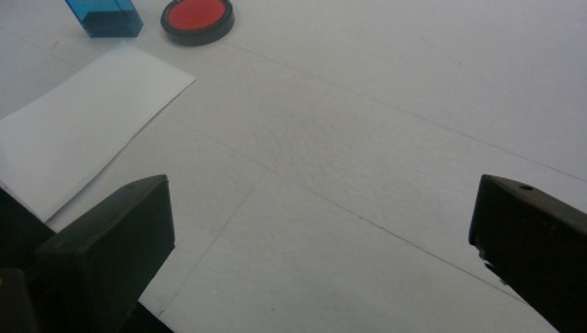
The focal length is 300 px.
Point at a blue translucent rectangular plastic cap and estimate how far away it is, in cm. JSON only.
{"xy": [108, 17], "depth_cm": 27.6}
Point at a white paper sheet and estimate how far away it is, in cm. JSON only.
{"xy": [65, 135], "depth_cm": 23.1}
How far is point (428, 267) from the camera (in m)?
0.17
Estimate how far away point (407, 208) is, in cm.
18.5
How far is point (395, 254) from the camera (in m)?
0.17
